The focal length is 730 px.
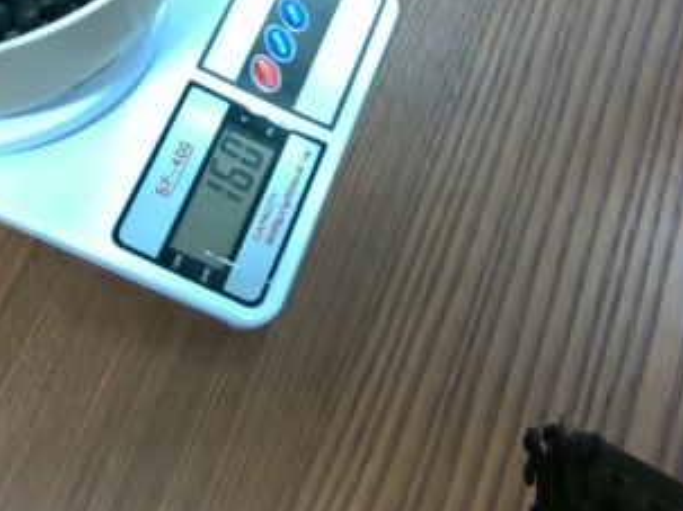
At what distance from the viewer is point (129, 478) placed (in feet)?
0.787

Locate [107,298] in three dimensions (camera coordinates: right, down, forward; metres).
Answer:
(-0.084, 0.016, 0.254)

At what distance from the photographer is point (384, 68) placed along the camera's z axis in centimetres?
30.3

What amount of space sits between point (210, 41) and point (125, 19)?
0.079 m

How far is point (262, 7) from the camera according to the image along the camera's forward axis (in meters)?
0.276

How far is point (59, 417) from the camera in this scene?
0.240 meters

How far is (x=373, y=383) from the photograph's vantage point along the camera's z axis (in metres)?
0.267

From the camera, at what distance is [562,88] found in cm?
31.7

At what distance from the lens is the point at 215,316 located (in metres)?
0.246

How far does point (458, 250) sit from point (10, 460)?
0.177m

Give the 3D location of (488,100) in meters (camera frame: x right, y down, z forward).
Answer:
(0.058, -0.064, 0.309)

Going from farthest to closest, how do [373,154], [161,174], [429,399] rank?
[373,154], [429,399], [161,174]

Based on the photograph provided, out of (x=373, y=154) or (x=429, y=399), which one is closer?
(x=429, y=399)

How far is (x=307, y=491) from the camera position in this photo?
25.2 cm

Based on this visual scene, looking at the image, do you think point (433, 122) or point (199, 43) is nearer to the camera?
point (199, 43)

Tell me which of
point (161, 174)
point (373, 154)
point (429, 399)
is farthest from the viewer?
point (373, 154)

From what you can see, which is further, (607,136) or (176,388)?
(607,136)

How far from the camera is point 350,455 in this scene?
0.258 meters

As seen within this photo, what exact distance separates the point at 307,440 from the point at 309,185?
8.8 cm

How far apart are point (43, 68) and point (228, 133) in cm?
8.7

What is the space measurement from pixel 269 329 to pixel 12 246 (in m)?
0.098

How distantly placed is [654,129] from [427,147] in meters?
0.096

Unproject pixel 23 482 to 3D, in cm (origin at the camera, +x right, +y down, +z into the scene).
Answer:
(-10.5, 7.6, 23.2)
